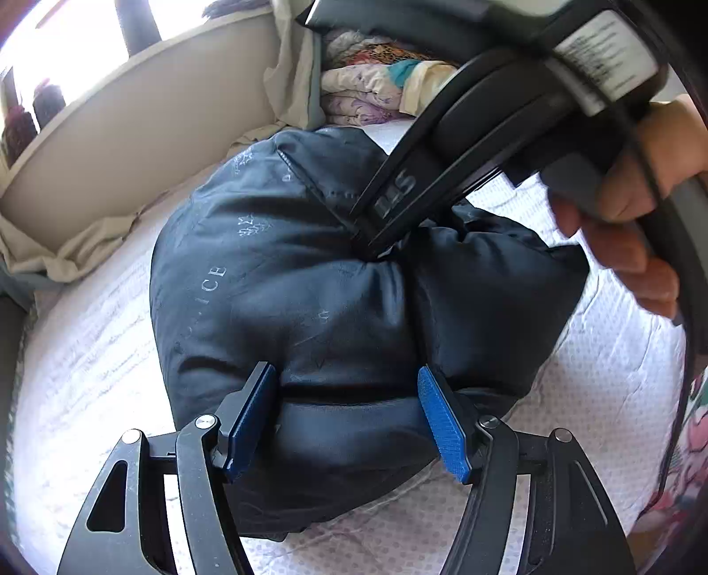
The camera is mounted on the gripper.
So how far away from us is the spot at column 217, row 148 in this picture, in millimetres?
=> Roughly 741 mm.
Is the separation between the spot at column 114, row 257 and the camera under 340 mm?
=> No.
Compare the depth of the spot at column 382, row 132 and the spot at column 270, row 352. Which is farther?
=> That's the spot at column 382, row 132.
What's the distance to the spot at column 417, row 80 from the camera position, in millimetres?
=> The camera is 460 mm from the spot at column 417, row 80.
